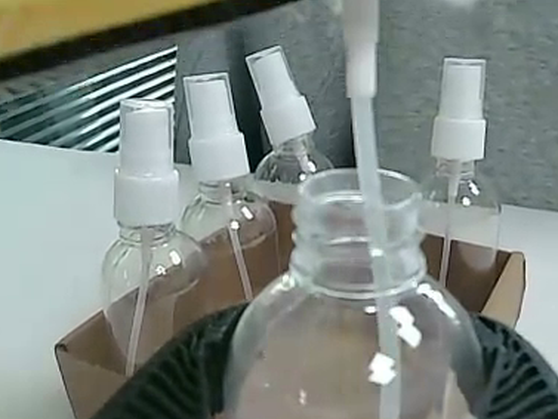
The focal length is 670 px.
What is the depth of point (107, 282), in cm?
24.4
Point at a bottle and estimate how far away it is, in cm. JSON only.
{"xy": [310, 375], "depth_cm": 10.6}
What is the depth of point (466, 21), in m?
0.431
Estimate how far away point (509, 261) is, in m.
0.317
